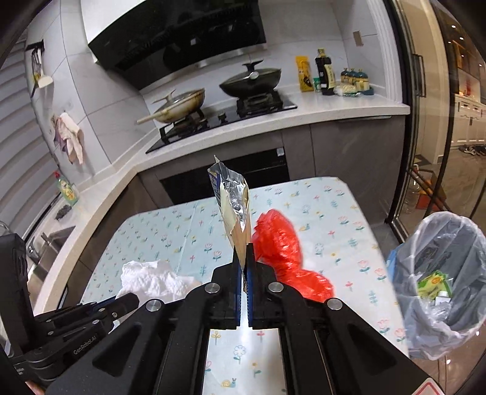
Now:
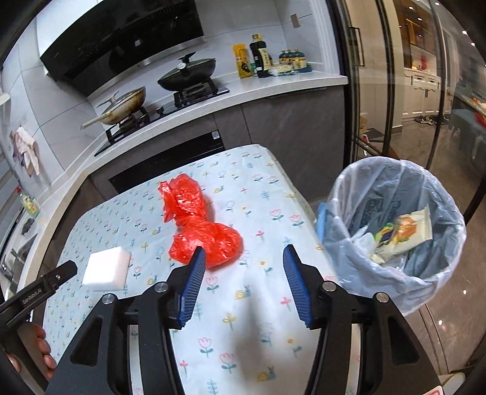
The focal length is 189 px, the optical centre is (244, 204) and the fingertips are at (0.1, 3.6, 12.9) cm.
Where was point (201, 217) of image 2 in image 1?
[298, 265]
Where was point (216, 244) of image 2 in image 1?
[315, 296]
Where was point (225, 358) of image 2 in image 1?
out of view
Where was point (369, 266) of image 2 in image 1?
[429, 322]
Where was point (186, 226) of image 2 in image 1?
[284, 274]
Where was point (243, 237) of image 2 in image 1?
[334, 287]
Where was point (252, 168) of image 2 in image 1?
[337, 208]
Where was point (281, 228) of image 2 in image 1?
[368, 281]
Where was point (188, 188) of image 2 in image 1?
[285, 231]
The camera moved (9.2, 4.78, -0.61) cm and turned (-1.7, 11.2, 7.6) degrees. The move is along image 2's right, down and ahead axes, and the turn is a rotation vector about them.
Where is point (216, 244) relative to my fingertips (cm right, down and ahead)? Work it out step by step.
Same point in image 1: (315, 296)
Lens distortion: too large to triangulate
Depth ~ 21.7 cm
Right of the camera = (x - centre x) * depth / focal length = (216 - 244) * 21.7 / 189 = -3.2 cm
Down from the camera = (y - centre y) * depth / focal length = (244 - 204) * 21.7 / 189 = 4.6 cm
Offset = (right, down, depth) - fingertips = (-3.2, 4.6, 21.7) - (0.1, 3.6, 12.9) = (-3.3, 1.0, 8.8) cm
Would closing now pinch that exact spot? no
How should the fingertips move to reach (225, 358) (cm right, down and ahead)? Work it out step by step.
Same point in image 1: out of view, so can't triangulate
Depth ~ 14.4 cm
Right of the camera ~ -1.9 cm
Down from the camera ~ 15.7 cm
Offset = (right, down, depth) - fingertips = (-1.9, 15.7, 14.4) - (0.1, 3.6, 12.9) = (-2.0, 12.1, 1.5) cm
Would closing now pinch that exact spot? no
